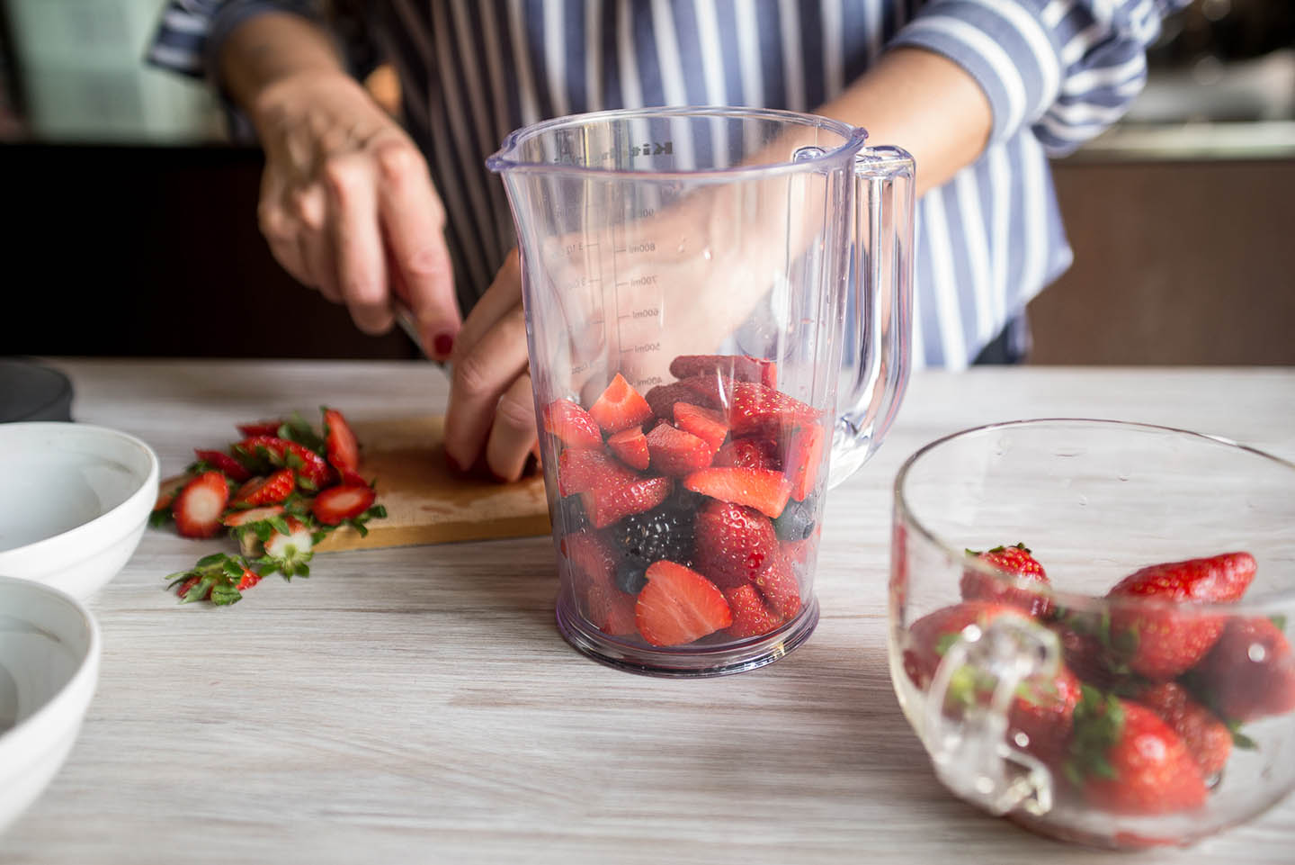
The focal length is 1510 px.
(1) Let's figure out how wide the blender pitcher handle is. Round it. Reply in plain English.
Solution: Around 2 cm, I'd say.
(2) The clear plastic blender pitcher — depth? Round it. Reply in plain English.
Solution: It's about 45 cm away.
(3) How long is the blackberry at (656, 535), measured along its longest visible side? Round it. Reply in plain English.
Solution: 2 cm or so.
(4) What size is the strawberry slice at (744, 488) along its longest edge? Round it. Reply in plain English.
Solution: Approximately 3 cm.
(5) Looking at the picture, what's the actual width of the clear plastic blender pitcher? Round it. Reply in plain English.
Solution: Approximately 11 cm.
